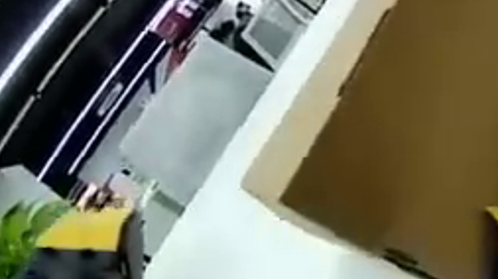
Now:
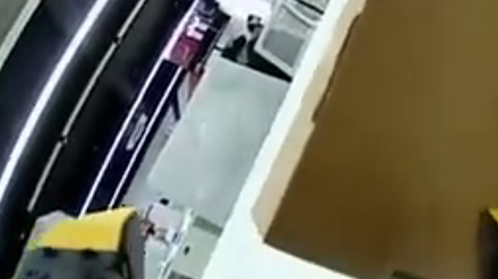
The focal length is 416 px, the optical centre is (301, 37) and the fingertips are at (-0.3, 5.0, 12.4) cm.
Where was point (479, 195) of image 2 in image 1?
[472, 185]
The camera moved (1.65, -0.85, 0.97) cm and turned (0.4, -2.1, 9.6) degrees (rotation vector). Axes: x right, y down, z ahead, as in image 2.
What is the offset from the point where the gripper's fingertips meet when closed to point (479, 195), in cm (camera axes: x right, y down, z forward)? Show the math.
Match in image 1: (472, 185)
Lens distortion: too large to triangulate
Estimated depth ~ 13.4 cm
Right of the camera ~ 6.5 cm
Down from the camera ~ 5.8 cm
Offset = (right, down, depth) - fingertips = (6.5, 5.8, 13.4) - (-0.3, 5.0, 12.4) = (6.8, 0.8, 1.0) cm
Between the fingers? no
